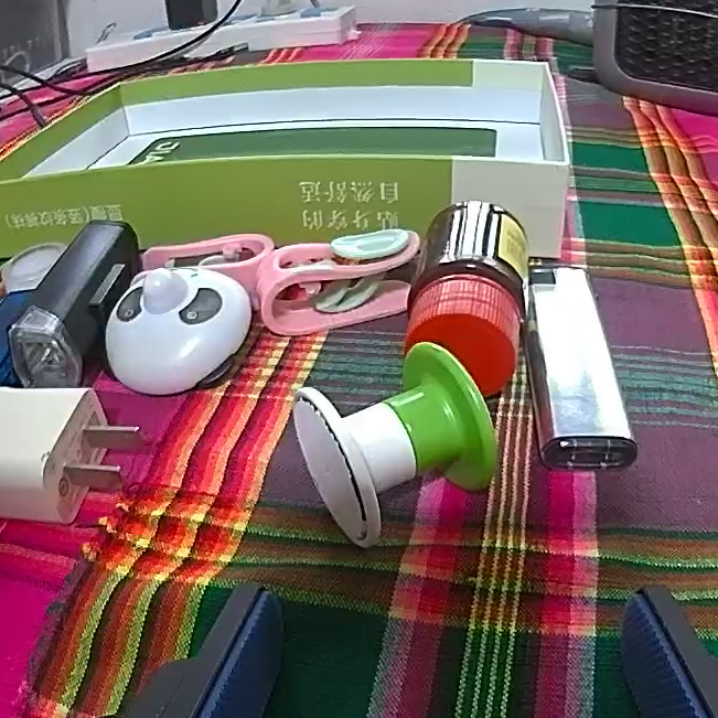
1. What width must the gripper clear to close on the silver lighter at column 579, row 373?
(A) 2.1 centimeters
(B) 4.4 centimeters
A
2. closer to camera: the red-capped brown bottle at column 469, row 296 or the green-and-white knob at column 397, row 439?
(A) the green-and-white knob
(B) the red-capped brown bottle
A
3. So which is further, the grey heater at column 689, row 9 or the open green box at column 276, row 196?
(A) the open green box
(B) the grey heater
B
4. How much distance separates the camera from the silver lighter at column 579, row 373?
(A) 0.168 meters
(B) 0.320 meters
A
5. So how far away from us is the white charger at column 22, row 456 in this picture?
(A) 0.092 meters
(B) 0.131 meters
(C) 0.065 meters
B
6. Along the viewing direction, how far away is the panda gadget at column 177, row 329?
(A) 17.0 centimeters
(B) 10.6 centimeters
A
